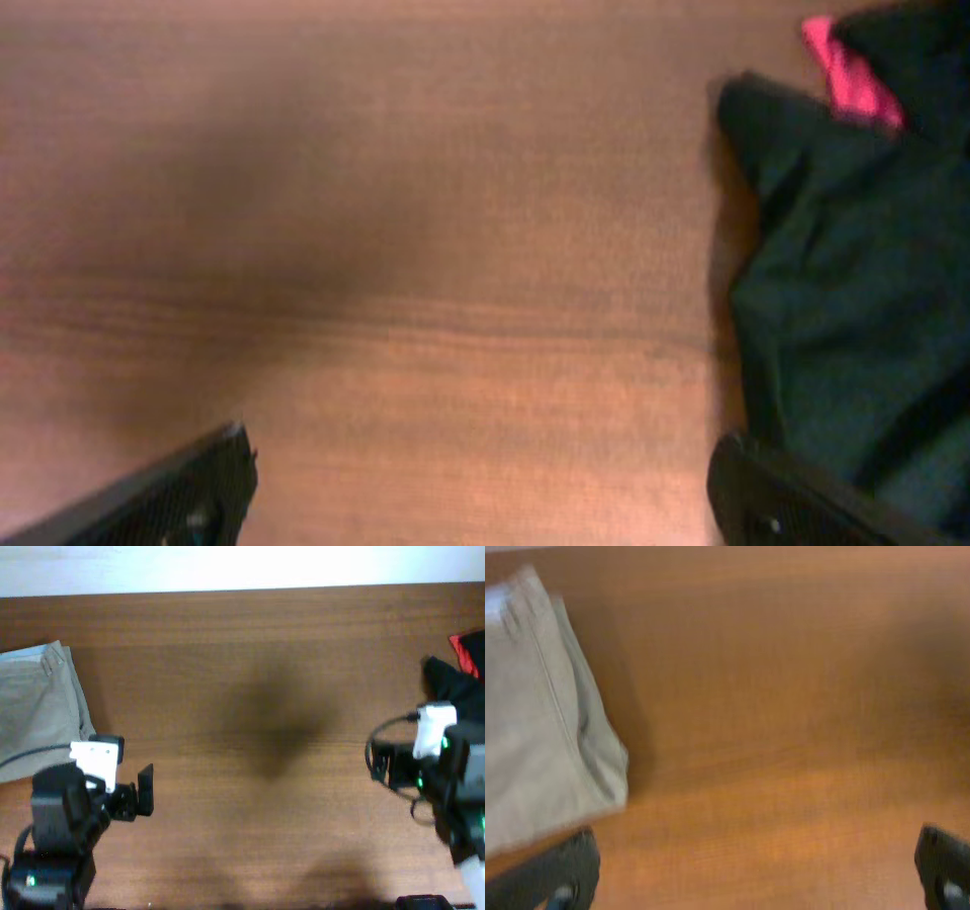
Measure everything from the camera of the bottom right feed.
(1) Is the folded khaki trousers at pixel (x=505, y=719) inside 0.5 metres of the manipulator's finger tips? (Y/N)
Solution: Y
